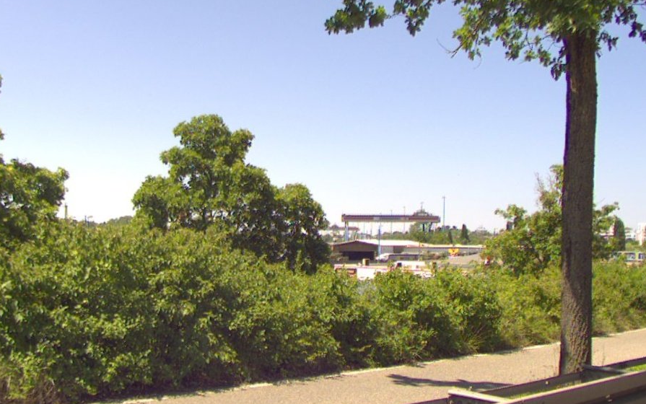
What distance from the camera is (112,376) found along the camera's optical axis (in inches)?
254

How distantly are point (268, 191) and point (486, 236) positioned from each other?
498 inches

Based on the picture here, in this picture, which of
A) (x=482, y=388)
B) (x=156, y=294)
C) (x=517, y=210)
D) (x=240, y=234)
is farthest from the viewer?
(x=517, y=210)

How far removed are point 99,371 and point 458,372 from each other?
4.86m

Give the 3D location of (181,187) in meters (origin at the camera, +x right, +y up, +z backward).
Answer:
(-3.15, 0.31, -15.80)

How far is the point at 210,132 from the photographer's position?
1698cm

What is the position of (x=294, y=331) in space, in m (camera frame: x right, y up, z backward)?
(-0.34, -1.48, -8.50)

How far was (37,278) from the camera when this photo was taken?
630 centimetres

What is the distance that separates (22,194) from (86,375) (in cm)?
321

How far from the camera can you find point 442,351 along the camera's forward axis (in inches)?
438

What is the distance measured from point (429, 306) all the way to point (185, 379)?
16.3 ft

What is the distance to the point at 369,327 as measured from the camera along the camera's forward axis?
31.7 feet

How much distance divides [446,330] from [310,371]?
3.50 m

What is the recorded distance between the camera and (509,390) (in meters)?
7.99

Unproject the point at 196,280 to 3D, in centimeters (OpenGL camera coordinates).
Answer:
(-145, -86, -811)

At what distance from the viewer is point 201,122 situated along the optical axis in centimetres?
1678

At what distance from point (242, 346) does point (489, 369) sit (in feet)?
12.0

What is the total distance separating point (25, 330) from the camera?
20.0ft

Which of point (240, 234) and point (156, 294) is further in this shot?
point (240, 234)

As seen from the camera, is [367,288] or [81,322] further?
[367,288]

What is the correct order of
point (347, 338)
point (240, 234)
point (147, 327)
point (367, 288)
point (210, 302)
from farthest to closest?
point (240, 234) → point (367, 288) → point (347, 338) → point (210, 302) → point (147, 327)

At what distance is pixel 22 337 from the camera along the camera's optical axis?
628 centimetres

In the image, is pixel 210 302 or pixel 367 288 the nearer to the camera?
pixel 210 302
